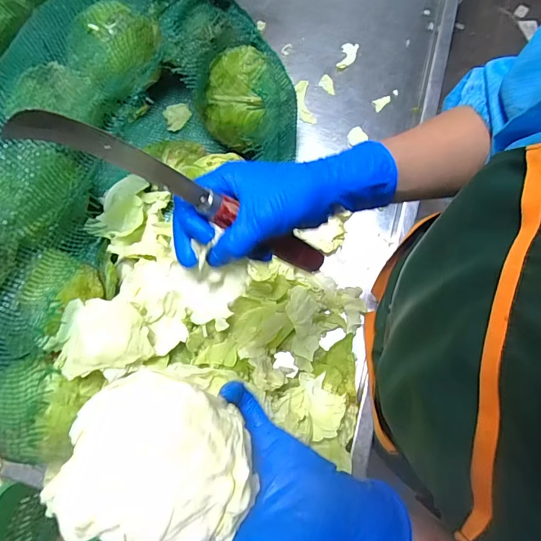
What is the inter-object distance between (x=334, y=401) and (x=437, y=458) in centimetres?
24.6

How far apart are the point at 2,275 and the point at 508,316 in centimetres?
44.9

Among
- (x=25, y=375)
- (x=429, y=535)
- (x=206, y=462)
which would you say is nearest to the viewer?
(x=206, y=462)

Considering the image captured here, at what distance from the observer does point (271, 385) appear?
503 millimetres

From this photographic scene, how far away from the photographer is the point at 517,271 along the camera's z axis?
220 mm

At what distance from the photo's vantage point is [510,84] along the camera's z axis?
289mm

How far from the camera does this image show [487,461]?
0.218 meters

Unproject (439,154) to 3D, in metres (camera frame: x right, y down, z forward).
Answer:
(0.135, -0.093, 0.309)

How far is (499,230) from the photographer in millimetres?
243

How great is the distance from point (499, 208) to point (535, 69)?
113 millimetres

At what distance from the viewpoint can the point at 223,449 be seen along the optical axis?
21.8 centimetres

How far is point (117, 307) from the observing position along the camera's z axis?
486 mm

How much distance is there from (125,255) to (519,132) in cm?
45.2

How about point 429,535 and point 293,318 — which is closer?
point 429,535

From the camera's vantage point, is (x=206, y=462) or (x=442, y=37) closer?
(x=206, y=462)

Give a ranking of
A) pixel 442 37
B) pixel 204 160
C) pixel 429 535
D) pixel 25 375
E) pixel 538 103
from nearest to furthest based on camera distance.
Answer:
pixel 538 103 → pixel 429 535 → pixel 25 375 → pixel 204 160 → pixel 442 37

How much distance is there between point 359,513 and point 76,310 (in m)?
0.369

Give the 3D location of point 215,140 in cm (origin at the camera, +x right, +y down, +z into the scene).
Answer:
(-8.4, -19.9, 60.5)

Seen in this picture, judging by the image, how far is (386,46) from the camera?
0.657 metres

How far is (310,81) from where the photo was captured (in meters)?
0.643

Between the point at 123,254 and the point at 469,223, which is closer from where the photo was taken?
the point at 469,223

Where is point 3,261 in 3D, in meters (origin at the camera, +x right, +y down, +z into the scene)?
(-0.269, -0.010, 0.418)

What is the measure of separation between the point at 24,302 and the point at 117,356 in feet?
0.360
